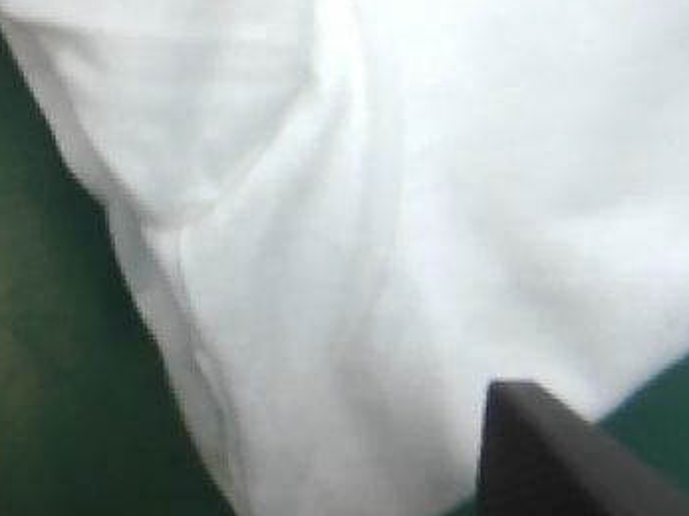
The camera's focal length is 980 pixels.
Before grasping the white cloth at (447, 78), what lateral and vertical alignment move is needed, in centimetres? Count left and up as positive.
[-3.1, 3.8]
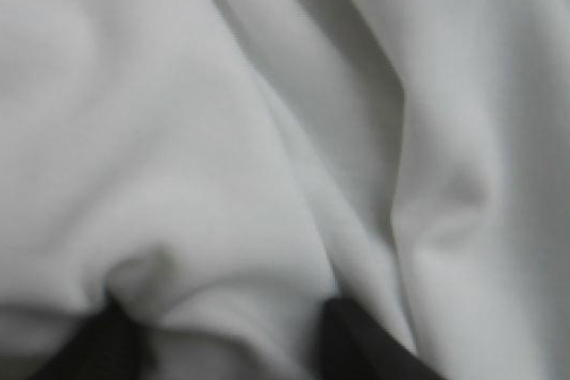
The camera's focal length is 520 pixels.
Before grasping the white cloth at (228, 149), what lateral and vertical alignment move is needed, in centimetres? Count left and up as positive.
[0.1, 4.3]
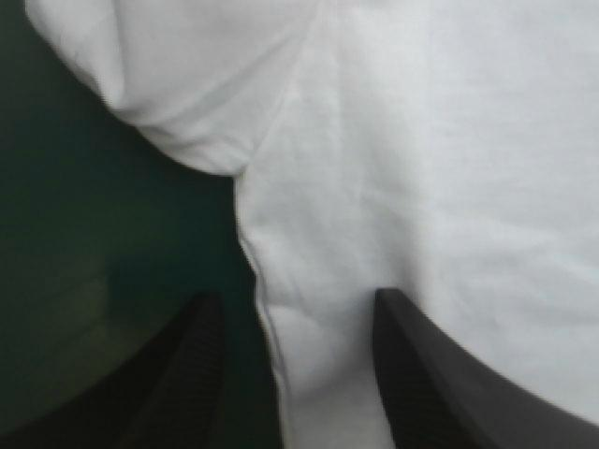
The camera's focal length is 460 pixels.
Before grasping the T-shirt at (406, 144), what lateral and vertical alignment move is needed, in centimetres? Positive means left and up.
[-2.5, 4.5]
